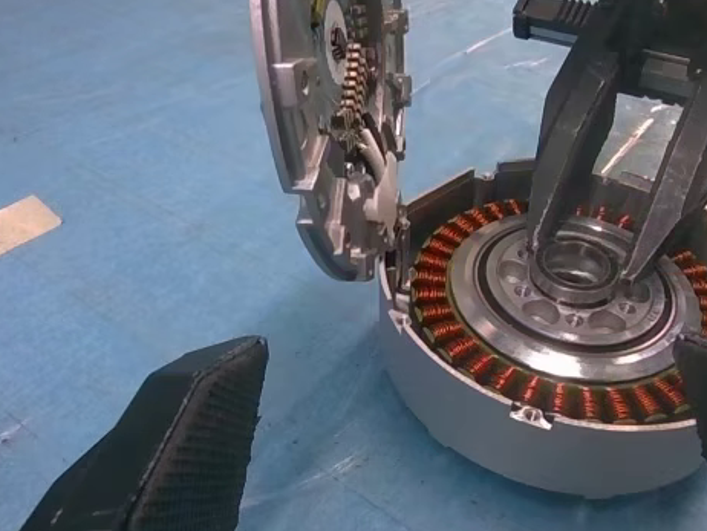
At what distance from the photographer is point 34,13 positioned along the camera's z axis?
38.7 cm

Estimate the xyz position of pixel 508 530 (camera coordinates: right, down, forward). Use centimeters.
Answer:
(3.3, 5.7, 12.2)

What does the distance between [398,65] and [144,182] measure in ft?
0.407

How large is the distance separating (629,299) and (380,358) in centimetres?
6.6

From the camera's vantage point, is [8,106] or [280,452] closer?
[280,452]

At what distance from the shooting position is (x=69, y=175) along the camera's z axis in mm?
240

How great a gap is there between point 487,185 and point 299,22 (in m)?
0.093

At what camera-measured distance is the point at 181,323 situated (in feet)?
0.574

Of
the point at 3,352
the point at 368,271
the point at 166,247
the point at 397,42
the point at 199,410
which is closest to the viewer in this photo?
the point at 199,410

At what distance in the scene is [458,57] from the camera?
0.321 m

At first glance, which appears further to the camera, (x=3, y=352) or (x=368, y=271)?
(x=3, y=352)

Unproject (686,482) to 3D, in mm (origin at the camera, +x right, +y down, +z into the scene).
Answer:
(76, 50, 127)

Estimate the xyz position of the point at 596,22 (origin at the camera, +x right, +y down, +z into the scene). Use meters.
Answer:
(0.064, -0.064, 0.155)

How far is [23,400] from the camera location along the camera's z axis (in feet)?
0.510

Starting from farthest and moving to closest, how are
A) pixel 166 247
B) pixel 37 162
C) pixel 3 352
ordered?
pixel 37 162 → pixel 166 247 → pixel 3 352

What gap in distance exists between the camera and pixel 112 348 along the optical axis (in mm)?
169

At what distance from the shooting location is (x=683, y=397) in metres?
0.116

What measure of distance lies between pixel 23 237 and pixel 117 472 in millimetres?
171

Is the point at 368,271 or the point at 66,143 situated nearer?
the point at 368,271

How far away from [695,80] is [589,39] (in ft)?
0.095

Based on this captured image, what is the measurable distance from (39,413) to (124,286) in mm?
48

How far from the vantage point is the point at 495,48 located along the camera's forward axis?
1.089 ft

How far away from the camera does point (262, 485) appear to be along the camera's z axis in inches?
5.25
